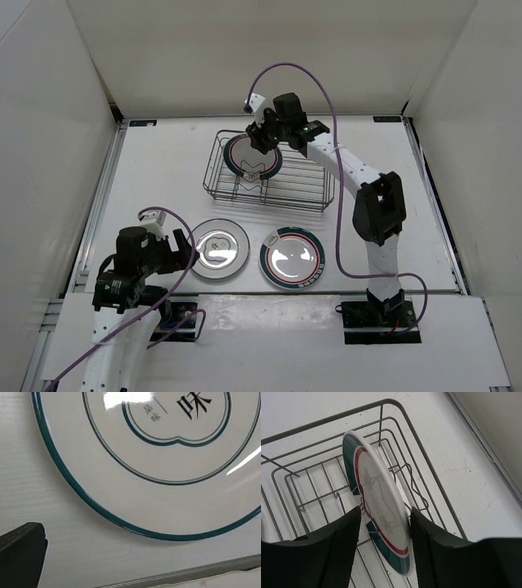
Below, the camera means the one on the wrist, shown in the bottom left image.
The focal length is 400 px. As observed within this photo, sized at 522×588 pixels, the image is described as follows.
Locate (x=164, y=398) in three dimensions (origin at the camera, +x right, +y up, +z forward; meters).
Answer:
(0.022, 0.060, 0.263)

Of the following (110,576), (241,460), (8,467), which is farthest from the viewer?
(241,460)

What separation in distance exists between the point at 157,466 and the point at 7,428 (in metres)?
0.097

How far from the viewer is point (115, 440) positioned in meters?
0.256

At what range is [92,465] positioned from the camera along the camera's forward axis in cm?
25.2

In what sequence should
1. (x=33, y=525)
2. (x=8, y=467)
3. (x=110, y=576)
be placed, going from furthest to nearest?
(x=110, y=576) > (x=8, y=467) > (x=33, y=525)

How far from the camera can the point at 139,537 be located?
271mm

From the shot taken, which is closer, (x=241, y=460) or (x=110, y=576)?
(x=110, y=576)

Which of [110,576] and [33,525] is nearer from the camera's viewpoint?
[33,525]

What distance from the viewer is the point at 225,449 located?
0.284m

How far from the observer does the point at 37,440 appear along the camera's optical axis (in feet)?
0.789

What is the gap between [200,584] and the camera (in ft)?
0.942

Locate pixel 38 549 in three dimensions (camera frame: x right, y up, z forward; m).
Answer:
(-0.033, -0.022, 0.147)

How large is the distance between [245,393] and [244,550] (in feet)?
0.390

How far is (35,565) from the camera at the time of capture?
143mm

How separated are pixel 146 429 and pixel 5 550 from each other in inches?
6.36

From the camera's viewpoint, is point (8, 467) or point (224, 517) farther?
point (224, 517)

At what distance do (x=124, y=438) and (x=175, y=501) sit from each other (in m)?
0.057

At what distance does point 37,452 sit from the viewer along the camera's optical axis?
0.792ft

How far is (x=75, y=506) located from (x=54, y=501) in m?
0.013

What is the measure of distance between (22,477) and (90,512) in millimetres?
47

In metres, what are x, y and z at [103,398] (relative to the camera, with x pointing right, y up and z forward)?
(-0.016, 0.057, 0.250)

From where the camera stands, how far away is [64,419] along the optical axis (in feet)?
0.796
